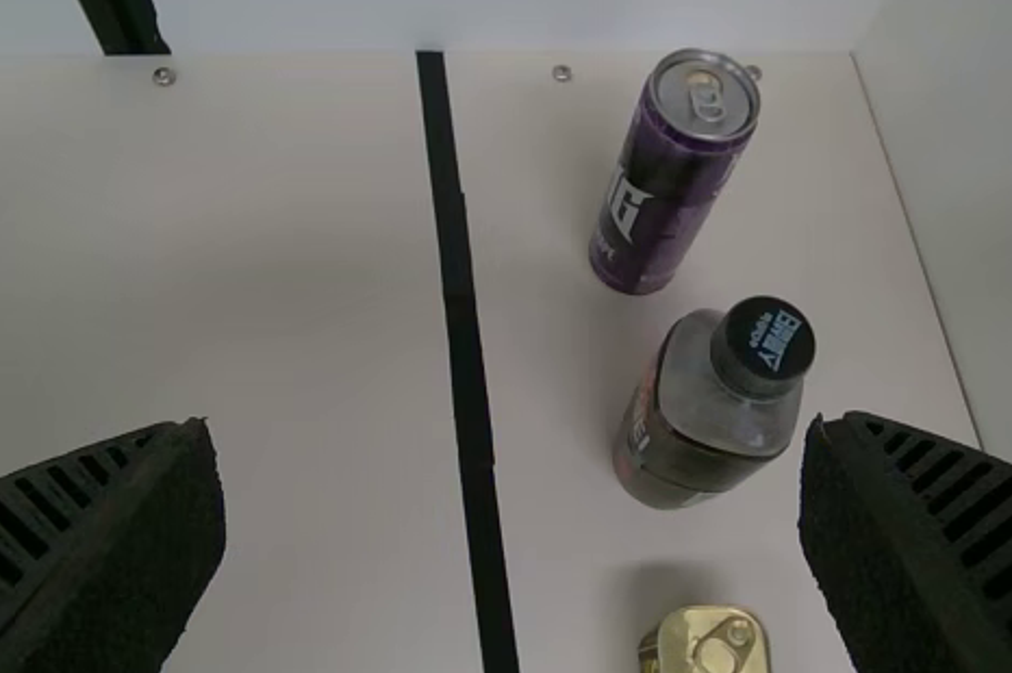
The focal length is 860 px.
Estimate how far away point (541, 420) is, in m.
0.490
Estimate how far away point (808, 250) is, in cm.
56.6
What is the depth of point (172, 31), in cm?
52.9
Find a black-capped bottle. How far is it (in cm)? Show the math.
Location: (717, 398)
Opposite edges: (647, 368), (791, 440)
Size in the image = √((791 − 647)² + (440 − 368)²) = 161 px
Physical size ≈ 7.1 cm
Depth = focal length × physical size ÷ size in the image = 860 × 7.1 ÷ 161 = 37.9 cm
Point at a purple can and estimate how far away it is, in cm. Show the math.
Location: (698, 103)
Opposite edges: (624, 149), (715, 195)
Size in the image = √((715 − 624)² + (195 − 149)²) = 102 px
Physical size ≈ 5.1 cm
Depth = focal length × physical size ÷ size in the image = 860 × 5.1 ÷ 102 = 43.0 cm
